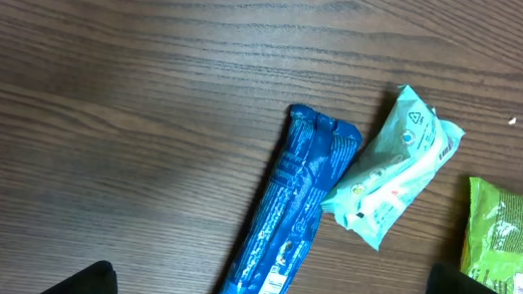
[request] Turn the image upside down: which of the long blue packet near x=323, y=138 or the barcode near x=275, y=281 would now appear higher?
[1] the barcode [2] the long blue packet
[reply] [1]
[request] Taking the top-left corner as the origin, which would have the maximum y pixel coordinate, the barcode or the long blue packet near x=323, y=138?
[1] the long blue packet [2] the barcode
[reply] [2]
